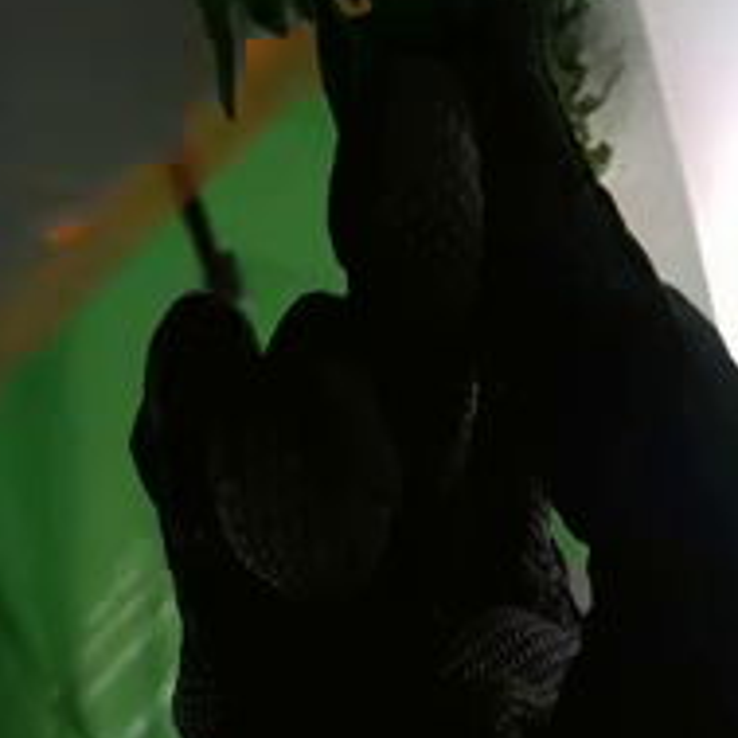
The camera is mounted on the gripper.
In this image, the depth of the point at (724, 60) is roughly 235 centimetres.
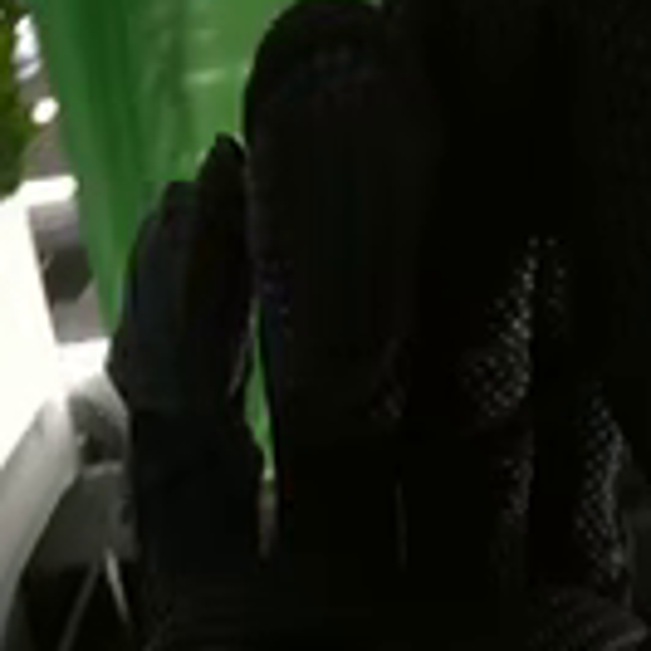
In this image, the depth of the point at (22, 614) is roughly 310 centimetres.
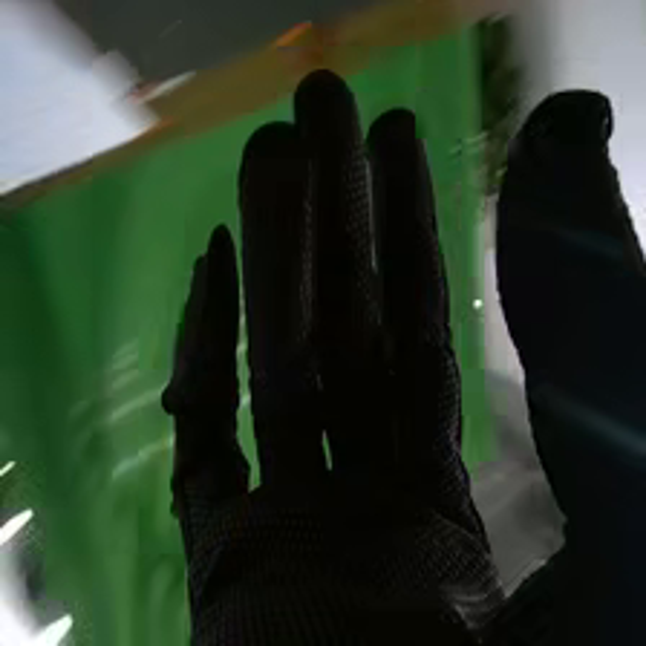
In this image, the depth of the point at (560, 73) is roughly 233 centimetres.
